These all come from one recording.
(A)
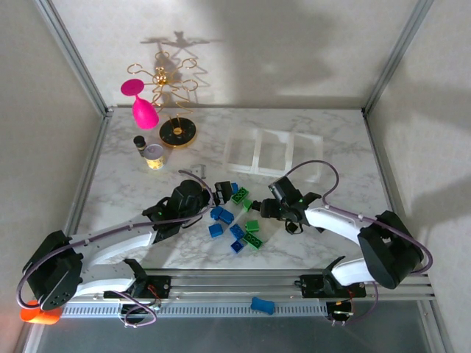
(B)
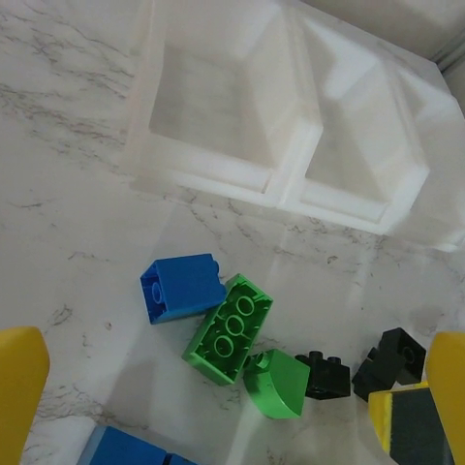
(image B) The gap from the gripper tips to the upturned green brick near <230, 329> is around 16 cm.
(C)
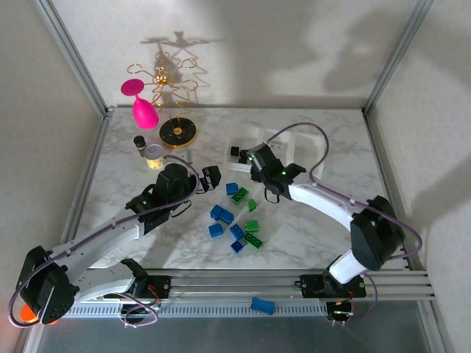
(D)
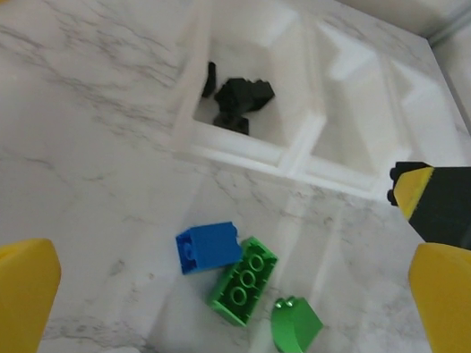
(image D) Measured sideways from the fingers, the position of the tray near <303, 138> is 6 cm right.
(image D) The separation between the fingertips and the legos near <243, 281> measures 21 cm.
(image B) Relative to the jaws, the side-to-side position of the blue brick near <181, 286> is 3 cm left.
